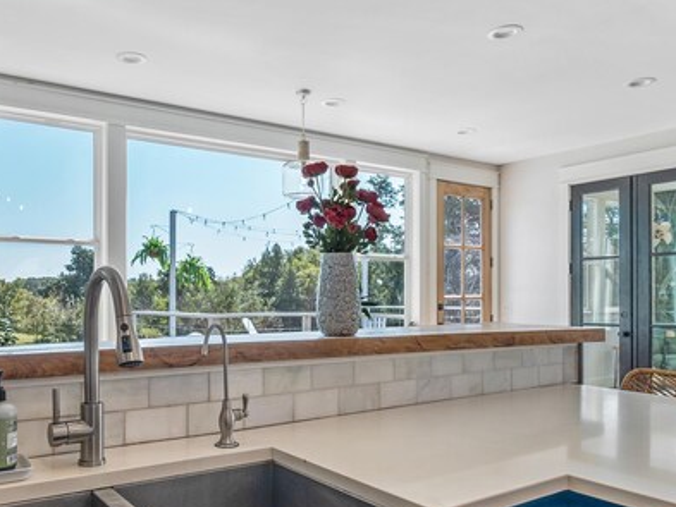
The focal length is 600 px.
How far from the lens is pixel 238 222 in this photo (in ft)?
16.5

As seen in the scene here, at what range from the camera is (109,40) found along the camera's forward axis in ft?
10.4

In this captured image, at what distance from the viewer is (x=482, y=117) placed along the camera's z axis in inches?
191

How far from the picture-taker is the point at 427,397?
1.83m

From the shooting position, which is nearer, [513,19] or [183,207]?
[513,19]

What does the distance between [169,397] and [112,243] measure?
3.01m

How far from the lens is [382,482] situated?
1.04 metres

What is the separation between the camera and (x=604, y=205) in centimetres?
568

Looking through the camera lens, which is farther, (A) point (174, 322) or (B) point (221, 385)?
(A) point (174, 322)

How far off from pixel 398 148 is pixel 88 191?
296 cm

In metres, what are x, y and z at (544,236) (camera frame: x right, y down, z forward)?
(1.97, -0.15, 6.12)

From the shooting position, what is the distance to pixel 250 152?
4.99 metres

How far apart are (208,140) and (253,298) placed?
137cm

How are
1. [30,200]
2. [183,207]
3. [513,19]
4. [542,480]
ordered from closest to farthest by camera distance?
1. [542,480]
2. [513,19]
3. [30,200]
4. [183,207]

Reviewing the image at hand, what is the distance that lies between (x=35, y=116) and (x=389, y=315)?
3.54 metres

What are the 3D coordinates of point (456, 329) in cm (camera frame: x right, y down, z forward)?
(41, 27, 215)

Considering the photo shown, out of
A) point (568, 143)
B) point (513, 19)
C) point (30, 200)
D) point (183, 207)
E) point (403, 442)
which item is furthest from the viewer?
point (568, 143)

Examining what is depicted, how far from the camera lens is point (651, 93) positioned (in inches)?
172

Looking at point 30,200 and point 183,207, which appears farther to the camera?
point 183,207

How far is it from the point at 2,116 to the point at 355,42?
2.29 metres

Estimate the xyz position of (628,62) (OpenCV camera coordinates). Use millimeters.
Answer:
(1660, -1095, 3780)

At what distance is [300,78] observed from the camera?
152 inches

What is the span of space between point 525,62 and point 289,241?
2451 millimetres
